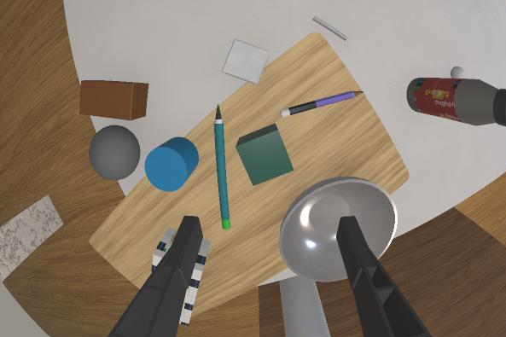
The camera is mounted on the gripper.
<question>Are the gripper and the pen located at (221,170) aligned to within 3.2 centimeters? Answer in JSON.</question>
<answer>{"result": false}</answer>
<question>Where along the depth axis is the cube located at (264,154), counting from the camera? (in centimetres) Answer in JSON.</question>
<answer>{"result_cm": 20.8}</answer>
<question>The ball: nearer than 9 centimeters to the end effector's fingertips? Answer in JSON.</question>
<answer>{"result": false}</answer>
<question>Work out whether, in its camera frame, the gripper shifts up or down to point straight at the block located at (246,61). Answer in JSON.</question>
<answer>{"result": "up"}</answer>
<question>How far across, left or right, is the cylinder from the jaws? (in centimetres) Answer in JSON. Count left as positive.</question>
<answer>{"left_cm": 8.9}</answer>
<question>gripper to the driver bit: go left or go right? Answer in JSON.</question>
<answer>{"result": "right"}</answer>
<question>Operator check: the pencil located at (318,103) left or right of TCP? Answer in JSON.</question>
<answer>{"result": "right"}</answer>
